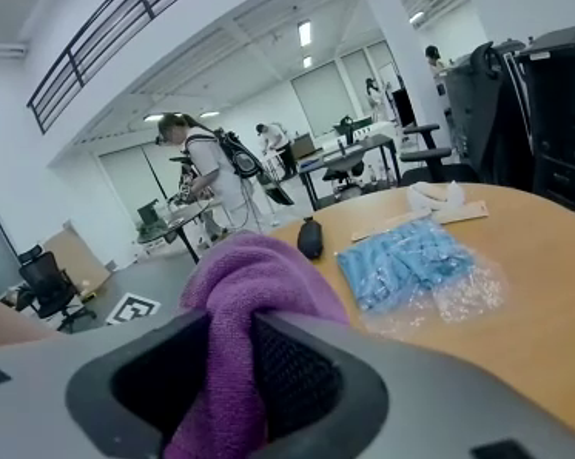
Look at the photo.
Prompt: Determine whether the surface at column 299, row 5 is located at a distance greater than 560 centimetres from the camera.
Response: no

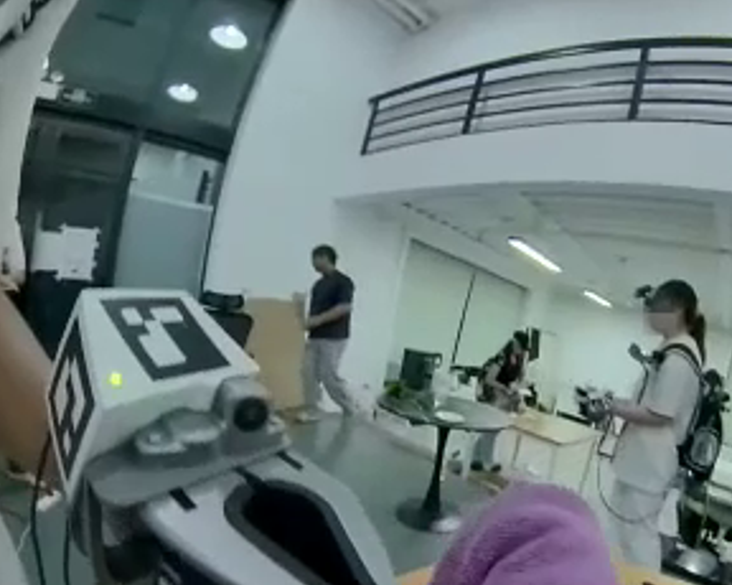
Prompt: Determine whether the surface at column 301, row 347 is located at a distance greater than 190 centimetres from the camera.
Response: yes

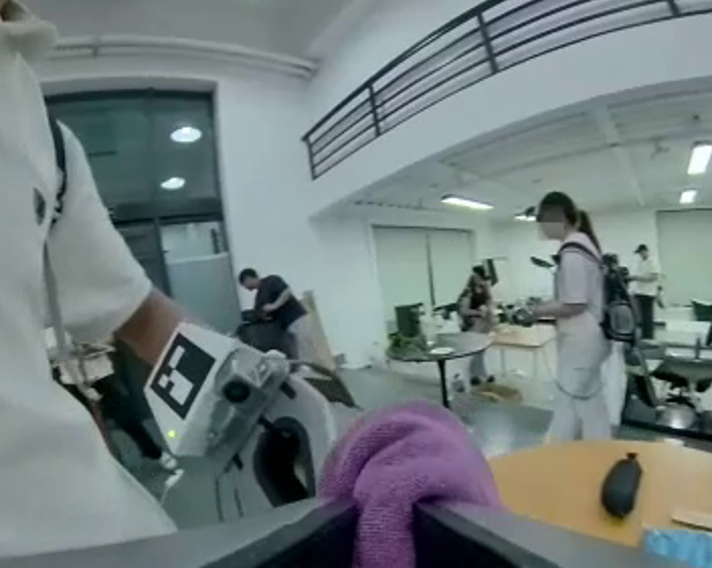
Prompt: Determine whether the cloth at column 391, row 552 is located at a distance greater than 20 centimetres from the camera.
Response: no

